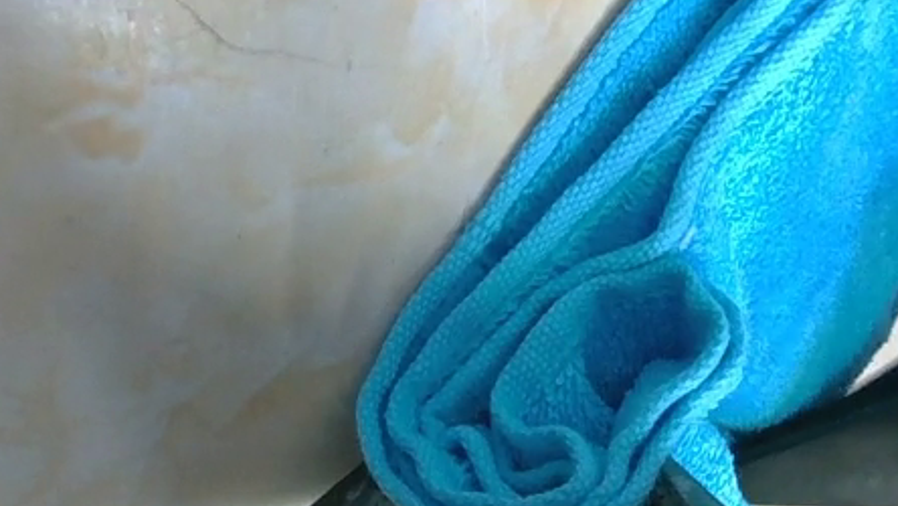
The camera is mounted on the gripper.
What is the current distance between the fingertips and the towel @ x=769, y=164? Answer: 75 mm
